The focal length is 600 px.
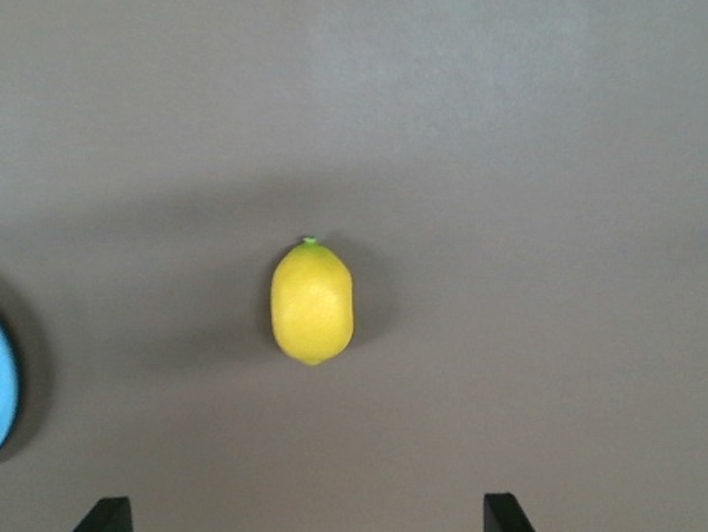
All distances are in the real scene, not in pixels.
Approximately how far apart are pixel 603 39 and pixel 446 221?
0.561 feet

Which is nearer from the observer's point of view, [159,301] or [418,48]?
[418,48]

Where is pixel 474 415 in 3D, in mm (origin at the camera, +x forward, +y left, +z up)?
(493, -100, -125)

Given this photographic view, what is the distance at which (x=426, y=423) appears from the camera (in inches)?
19.44

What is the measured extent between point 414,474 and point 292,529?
11.8 cm

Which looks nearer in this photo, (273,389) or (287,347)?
(287,347)

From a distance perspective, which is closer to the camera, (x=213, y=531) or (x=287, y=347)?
(x=287, y=347)

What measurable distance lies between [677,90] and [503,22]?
139 mm

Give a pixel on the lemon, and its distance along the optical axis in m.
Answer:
(312, 303), 0.408 m

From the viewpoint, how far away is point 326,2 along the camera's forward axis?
1.399ft

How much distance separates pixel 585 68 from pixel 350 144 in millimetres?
179

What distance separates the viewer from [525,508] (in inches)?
20.13

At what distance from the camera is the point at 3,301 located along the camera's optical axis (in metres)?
0.467

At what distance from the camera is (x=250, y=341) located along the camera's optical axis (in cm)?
47.8

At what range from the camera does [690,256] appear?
1.533 ft

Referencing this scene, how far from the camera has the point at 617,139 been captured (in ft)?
1.470

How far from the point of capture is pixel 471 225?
0.461 metres

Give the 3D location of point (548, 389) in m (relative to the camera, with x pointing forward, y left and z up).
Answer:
(0.489, -0.160, -0.102)
